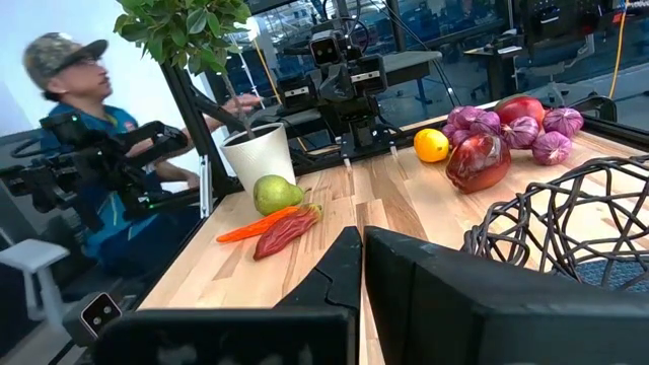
[INFO] the dark red apple near (479,165) - width: 9.0 cm
[INFO] the green fruit near (278,194) vs the dark red apple near (479,165) nearer: the dark red apple
[INFO] the white pot near (258,157) depth: 60.2 cm
